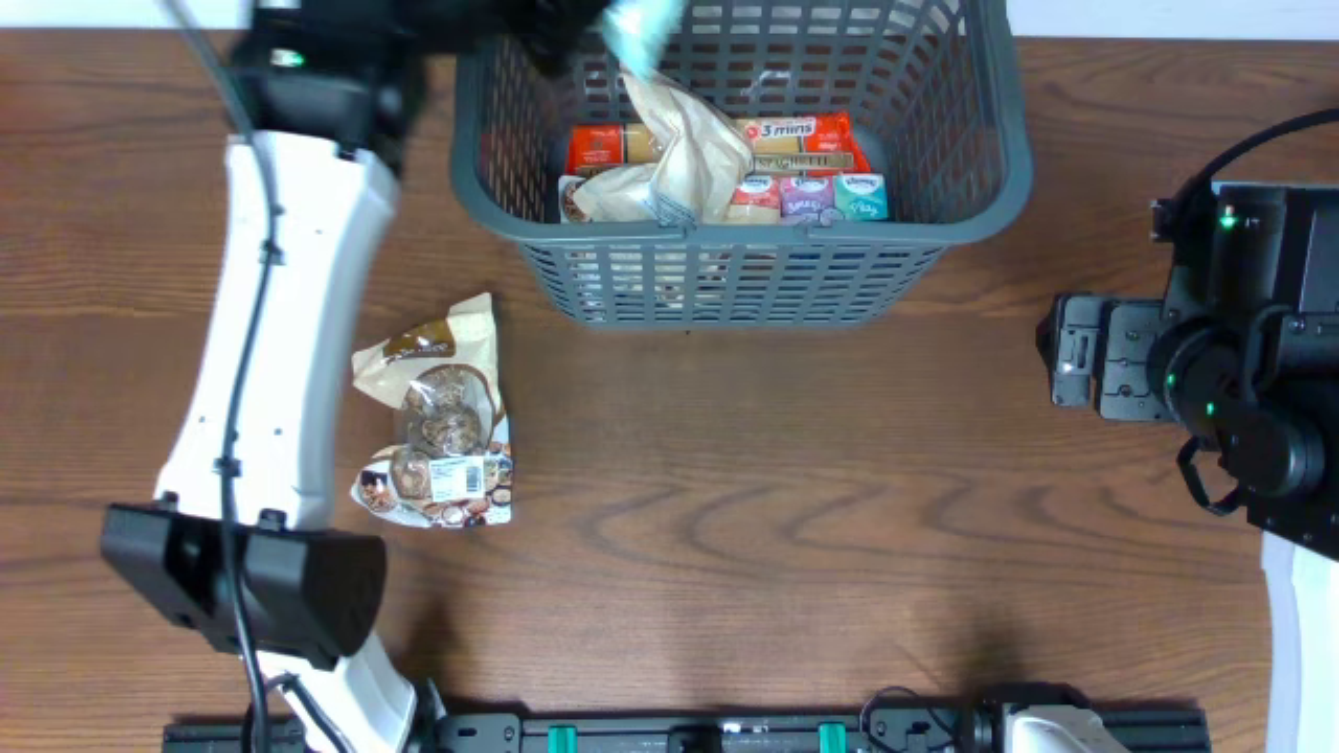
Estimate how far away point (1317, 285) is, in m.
0.39
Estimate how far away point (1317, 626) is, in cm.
36.5
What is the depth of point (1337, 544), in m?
0.34
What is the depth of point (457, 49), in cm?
53.3
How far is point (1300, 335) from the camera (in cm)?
38.9
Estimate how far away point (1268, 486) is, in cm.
36.3
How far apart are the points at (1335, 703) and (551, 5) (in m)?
0.48
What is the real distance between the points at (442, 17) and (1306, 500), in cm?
45.8
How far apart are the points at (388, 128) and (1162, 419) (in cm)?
43.7
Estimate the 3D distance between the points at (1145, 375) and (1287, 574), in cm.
17.0
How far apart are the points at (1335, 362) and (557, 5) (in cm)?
40.6
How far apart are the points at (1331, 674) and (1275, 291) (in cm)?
15.4
